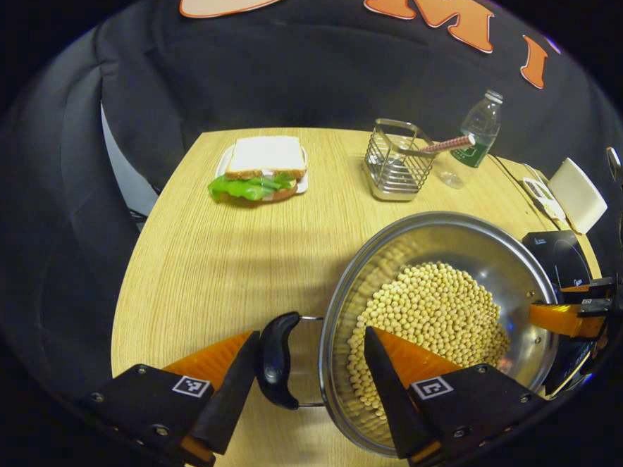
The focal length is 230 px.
Distance from camera to the surface at column 262, row 250: does it exceed 10 cm? Return a boolean. Answer: True
From where this photo was taken, how far away is the surface at column 310, row 338? Answer: The camera sees the surface at column 310, row 338 at a depth of 19.6 cm.
The surface at column 255, row 217 or the surface at column 242, row 89: which one is nearer the camera? Answer: From the camera's viewpoint, the closer of the surface at column 255, row 217 and the surface at column 242, row 89 is the surface at column 255, row 217.
